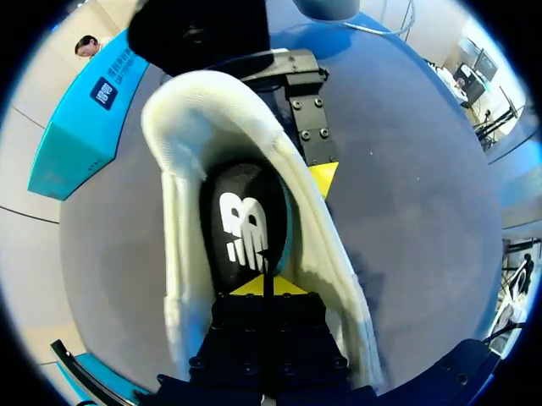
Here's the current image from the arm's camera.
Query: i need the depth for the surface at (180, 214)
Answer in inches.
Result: 3.0 inches
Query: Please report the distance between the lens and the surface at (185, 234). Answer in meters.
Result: 0.077 meters
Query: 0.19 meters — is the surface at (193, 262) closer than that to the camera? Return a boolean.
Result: true
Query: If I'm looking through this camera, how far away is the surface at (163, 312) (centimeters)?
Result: 14.9 centimeters
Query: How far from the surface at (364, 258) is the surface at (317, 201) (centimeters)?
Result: 10.8 centimeters
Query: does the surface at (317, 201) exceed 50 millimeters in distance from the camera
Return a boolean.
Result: true
